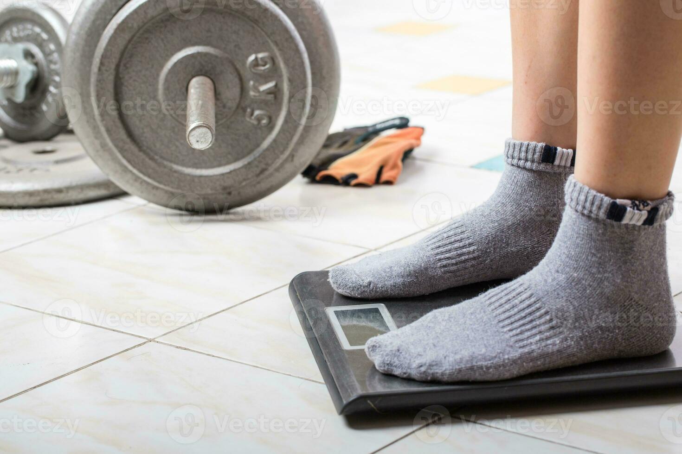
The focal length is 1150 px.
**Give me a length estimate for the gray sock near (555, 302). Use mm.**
~213mm.

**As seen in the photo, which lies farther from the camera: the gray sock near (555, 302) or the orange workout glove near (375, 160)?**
The orange workout glove.

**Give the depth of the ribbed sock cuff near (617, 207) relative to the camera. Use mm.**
~773mm.

